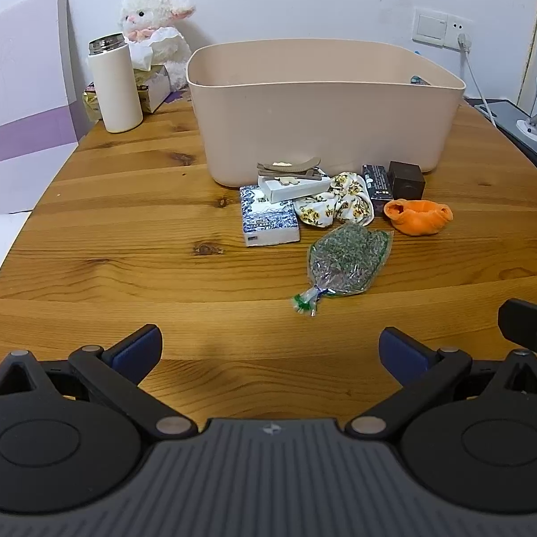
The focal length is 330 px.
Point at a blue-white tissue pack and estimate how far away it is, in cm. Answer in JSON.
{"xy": [268, 222], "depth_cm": 27.7}
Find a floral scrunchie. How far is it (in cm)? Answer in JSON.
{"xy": [338, 201], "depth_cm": 28.9}
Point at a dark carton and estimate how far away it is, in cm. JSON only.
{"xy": [377, 183], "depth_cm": 30.9}
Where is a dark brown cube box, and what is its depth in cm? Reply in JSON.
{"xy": [406, 180], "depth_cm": 29.9}
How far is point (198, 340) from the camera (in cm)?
22.7
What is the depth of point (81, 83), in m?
0.631
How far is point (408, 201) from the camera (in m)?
0.293
